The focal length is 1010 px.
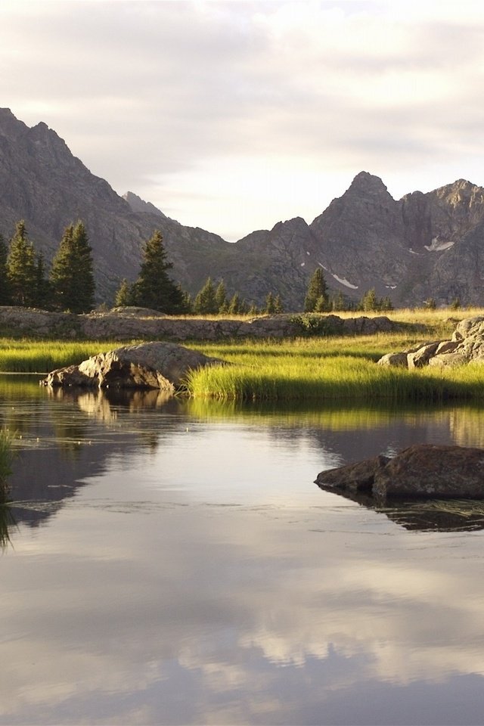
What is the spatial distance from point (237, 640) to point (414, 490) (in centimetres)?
765

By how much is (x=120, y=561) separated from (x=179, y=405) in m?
22.2

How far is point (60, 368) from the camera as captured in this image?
1784 inches

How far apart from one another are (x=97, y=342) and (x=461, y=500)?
48.6m

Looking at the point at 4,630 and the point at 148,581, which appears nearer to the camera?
the point at 4,630

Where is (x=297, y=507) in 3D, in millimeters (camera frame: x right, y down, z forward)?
(822, 2129, 14969)

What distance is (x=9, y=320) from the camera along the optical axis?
2709 inches

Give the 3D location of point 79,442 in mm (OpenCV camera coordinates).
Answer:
(-3641, 1782, 22625)

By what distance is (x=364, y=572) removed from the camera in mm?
11023

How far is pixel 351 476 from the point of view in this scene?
16797mm

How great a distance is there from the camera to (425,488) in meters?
15.9

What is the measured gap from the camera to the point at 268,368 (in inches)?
1506

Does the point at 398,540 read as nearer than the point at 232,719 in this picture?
No

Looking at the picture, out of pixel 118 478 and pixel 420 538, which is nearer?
pixel 420 538

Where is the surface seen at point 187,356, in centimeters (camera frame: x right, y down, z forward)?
(-218, -26, 4034)

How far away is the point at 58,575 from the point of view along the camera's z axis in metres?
10.7

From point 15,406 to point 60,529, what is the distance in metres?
18.5

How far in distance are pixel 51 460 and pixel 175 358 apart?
21.0m

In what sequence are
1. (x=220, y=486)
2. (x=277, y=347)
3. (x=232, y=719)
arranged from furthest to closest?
(x=277, y=347) > (x=220, y=486) > (x=232, y=719)

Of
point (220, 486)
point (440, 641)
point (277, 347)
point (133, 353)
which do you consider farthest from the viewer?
point (277, 347)

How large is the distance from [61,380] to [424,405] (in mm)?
15480

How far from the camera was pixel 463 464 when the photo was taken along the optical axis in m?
16.2

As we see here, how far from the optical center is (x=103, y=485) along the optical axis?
1675 cm
